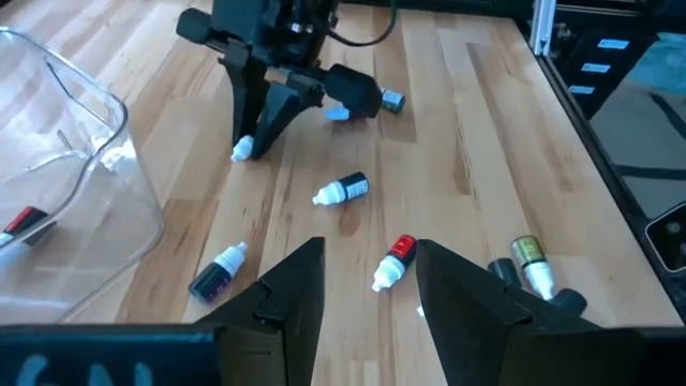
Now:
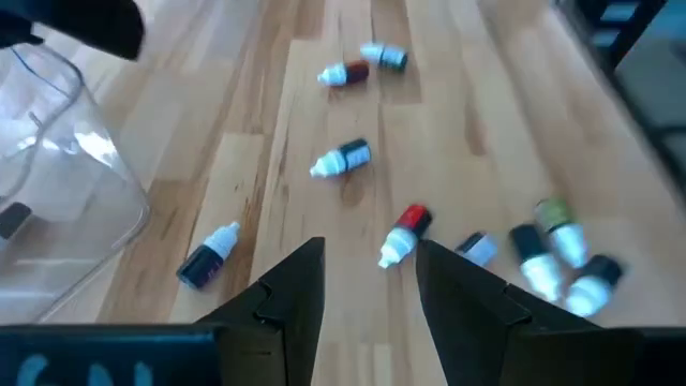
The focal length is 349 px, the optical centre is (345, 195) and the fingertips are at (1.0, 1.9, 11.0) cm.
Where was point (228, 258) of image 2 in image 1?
[235, 276]
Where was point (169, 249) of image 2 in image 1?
[181, 265]
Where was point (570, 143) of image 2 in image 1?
[545, 187]
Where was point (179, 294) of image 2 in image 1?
[189, 306]
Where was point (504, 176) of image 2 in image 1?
[486, 214]
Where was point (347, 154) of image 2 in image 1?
[347, 186]
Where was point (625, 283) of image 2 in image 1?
[589, 315]
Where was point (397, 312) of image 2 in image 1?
[385, 332]
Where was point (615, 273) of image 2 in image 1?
[581, 305]
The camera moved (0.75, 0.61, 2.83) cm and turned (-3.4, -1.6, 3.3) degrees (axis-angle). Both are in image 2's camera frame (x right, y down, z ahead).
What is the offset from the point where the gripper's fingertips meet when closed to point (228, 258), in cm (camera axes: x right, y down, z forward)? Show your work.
Match in image 1: (235, 276)
Lens distortion: small
Corrected for the turn = (235, 276) rotated by (3.4, 1.6, -3.3) degrees = (251, 260)
Parallax in x = 251 - 228 = 23 px
Pixels from centre = 251 - 345 = -94 px
Depth = (focal length × move right - pixels from centre × move ahead) / parallax = (349 × 0.75 - (-94) × 2.83) / 23 = (261.75 - (-266.02)) / 23 = 527.77 / 23 = 22.9 cm
Right of the camera = (x - centre x) × depth / focal length = (228 - 345) × 22.9 / 349 = -7.7 cm
Down from the camera = (y - centre y) × depth / focal length = (258 - 195) × 22.9 / 349 = 4.1 cm
Offset = (right, down, depth) - fingertips = (-7.7, 4.1, 22.9) - (1.0, 1.9, 11.0) = (-8.7, 2.2, 11.9) cm
Between the fingers? no
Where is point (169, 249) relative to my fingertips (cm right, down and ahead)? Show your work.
Match in image 1: (181, 265)
Lens distortion: small
Corrected for the turn = (181, 265) rotated by (3.4, 1.6, -3.3) degrees = (198, 252)
Parallax in x = 198 - 169 = 29 px
Pixels from centre = 198 - 345 = -147 px
Depth = (focal length × move right - pixels from centre × move ahead) / parallax = (349 × 0.75 - (-147) × 2.83) / 29 = (261.75 - (-416.01)) / 29 = 677.76 / 29 = 23.4 cm
Right of the camera = (x - centre x) × depth / focal length = (169 - 345) × 23.4 / 349 = -11.8 cm
Down from the camera = (y - centre y) × depth / focal length = (249 - 195) × 23.4 / 349 = 3.6 cm
Offset = (right, down, depth) - fingertips = (-11.8, 3.6, 23.4) - (1.0, 1.9, 11.0) = (-12.8, 1.7, 12.4) cm
Between the fingers? no
